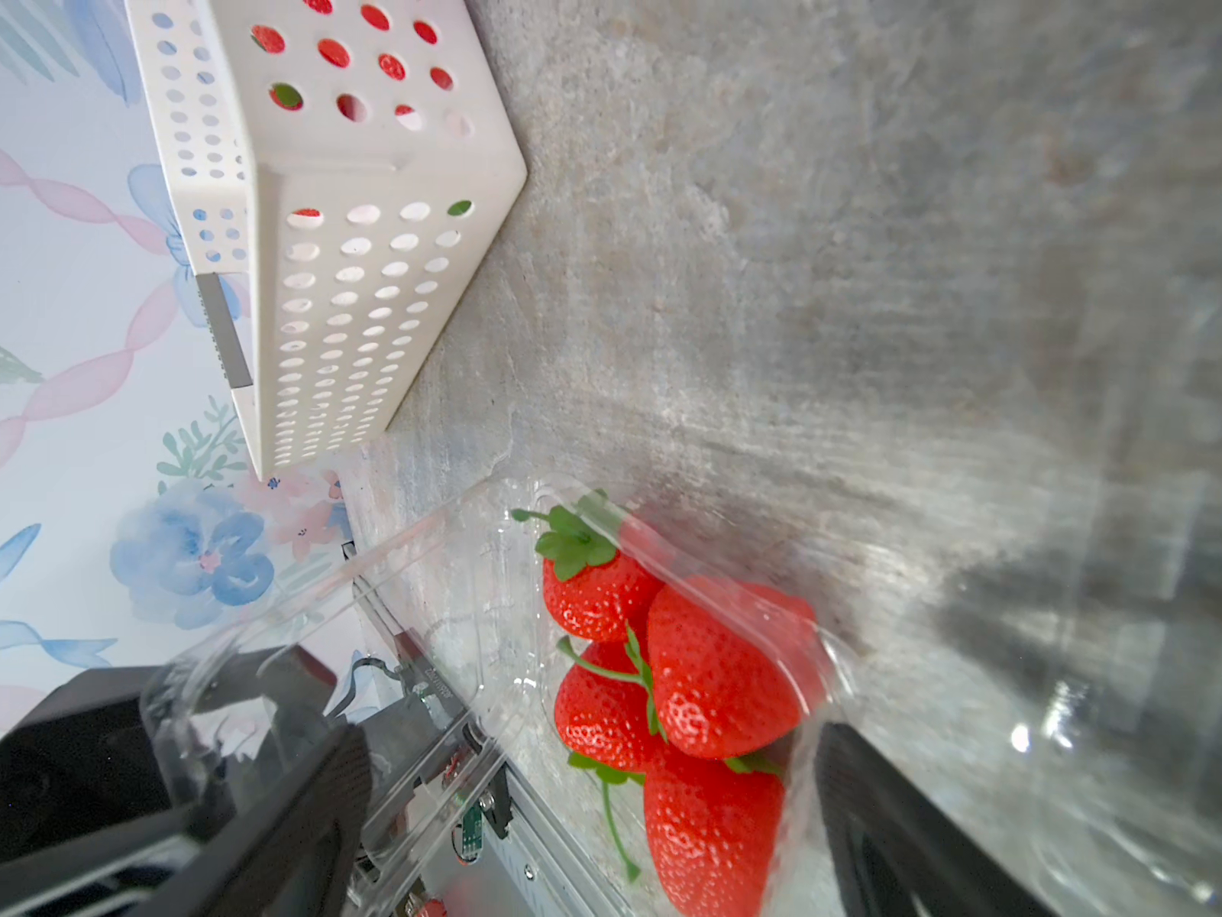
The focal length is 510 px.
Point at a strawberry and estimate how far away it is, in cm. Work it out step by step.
Location: (712, 813)
Endpoints: (645, 825), (772, 855)
Apparent size = √((772 − 645)² + (855 − 825)²) = 130 px
Real size ≈ 3.3 cm
Distance = focal length × real size ÷ apparent size = 510 × 3.3 ÷ 130 = 12.9 cm
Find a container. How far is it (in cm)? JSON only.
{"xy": [431, 603], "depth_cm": 38.4}
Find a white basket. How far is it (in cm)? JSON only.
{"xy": [376, 179], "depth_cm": 13.9}
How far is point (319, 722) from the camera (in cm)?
12.9
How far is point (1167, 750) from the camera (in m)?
0.082
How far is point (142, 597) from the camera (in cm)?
52.8
